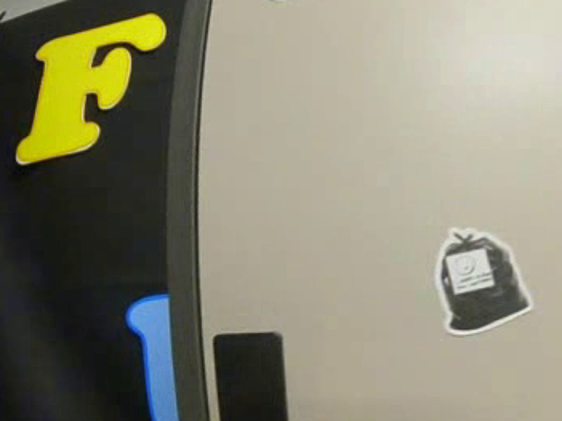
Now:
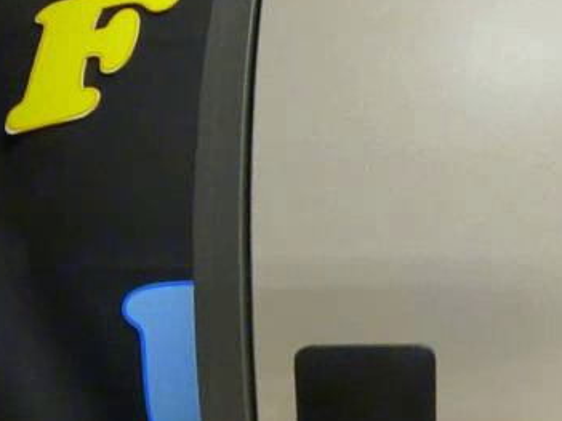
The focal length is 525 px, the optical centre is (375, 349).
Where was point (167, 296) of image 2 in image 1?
[159, 307]
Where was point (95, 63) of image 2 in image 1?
[93, 99]
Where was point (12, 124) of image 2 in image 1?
[21, 155]
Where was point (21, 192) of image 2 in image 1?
[32, 217]
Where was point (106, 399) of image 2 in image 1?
[113, 399]
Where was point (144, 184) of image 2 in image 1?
[142, 211]
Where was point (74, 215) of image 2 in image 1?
[81, 238]
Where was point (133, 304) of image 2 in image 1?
[135, 315]
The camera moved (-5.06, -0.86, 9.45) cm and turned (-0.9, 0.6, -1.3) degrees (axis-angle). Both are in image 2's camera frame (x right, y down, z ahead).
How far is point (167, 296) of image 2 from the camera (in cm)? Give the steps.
Same point in image 1: (159, 307)
Lens distortion: too large to triangulate
Estimated depth ≈ 63.7 cm
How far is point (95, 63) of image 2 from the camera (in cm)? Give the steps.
Same point in image 1: (93, 99)
Lens distortion: too large to triangulate
Estimated depth ≈ 62.5 cm
